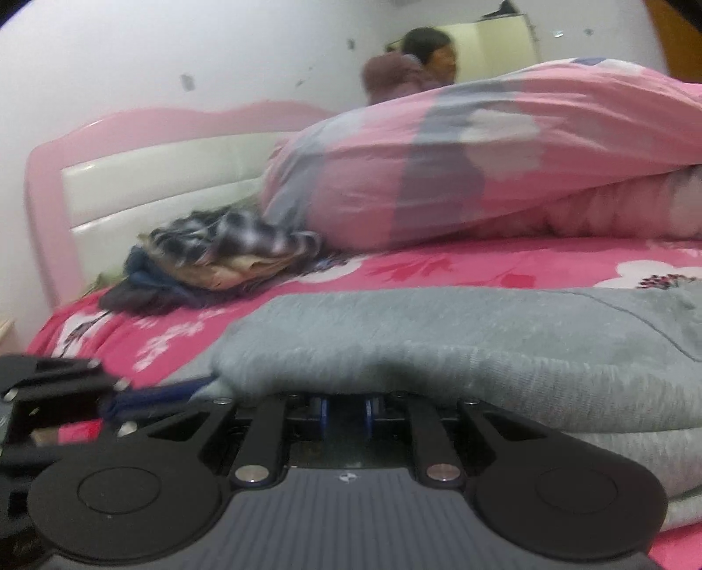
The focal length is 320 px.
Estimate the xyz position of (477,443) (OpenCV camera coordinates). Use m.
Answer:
(0.031, 0.034, 0.068)

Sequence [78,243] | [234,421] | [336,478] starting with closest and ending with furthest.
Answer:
1. [336,478]
2. [234,421]
3. [78,243]

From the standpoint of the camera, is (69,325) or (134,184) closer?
(69,325)

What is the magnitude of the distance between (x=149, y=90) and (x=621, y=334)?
1.369m

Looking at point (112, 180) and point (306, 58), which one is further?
point (306, 58)

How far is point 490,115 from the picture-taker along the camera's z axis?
1.328 ft

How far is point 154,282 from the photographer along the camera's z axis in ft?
1.576

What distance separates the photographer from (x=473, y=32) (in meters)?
1.464

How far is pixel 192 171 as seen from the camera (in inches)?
37.81

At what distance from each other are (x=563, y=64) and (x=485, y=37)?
176.5 centimetres

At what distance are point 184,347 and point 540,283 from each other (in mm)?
433

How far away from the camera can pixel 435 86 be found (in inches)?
32.91

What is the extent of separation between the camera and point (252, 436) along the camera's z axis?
0.069 meters

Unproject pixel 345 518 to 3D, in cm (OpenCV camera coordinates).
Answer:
(0.0, 3.7, 4.6)

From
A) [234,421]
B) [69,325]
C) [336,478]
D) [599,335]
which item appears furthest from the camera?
[69,325]

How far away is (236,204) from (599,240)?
1037 millimetres

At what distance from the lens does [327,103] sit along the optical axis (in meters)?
1.492

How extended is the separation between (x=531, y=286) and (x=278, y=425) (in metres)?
0.368

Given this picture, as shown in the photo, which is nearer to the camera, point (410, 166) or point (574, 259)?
point (574, 259)

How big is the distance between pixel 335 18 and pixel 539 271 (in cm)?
206.4

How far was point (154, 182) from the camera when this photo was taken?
2.822 feet

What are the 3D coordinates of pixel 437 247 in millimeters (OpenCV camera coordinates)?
(158, -92, 559)

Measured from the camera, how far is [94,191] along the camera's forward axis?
2.349ft
